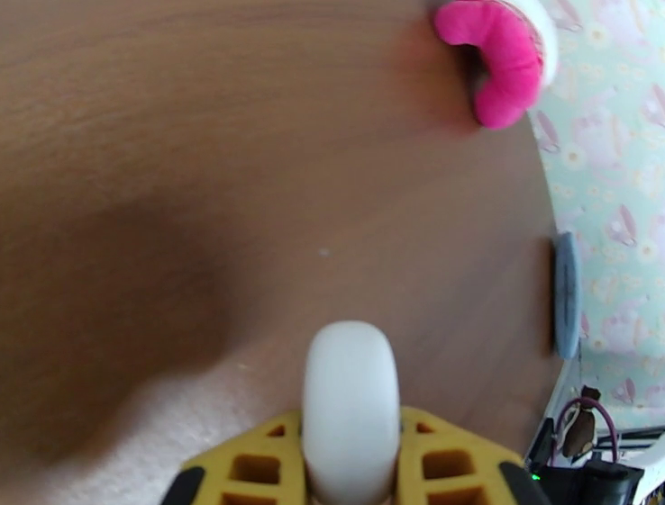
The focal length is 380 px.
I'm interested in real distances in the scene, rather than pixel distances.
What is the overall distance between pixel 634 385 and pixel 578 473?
34.3 centimetres

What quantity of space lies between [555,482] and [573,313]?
0.203m

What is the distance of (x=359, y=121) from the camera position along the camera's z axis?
18.7cm

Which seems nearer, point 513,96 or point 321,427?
point 321,427

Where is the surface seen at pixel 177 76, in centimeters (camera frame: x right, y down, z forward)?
(-5.9, -6.5, 12.2)

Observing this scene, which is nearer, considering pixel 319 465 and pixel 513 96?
pixel 319 465

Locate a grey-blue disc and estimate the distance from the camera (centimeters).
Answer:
[566, 295], 37.9 centimeters

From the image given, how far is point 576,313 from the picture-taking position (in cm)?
36.9

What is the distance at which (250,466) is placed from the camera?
6.8 centimetres

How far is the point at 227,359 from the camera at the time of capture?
5.09 inches

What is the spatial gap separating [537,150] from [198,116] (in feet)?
1.402

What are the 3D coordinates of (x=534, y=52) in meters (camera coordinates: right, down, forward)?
(0.156, -0.154, 0.230)

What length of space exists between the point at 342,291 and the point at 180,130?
97 mm

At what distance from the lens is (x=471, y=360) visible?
9.76 inches

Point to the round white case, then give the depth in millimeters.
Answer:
(350, 390), 69 millimeters

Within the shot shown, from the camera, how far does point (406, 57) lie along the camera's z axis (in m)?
0.227

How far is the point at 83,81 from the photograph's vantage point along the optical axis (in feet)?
0.317

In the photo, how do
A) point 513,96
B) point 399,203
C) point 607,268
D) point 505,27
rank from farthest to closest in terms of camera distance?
point 607,268
point 513,96
point 505,27
point 399,203

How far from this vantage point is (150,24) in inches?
4.43
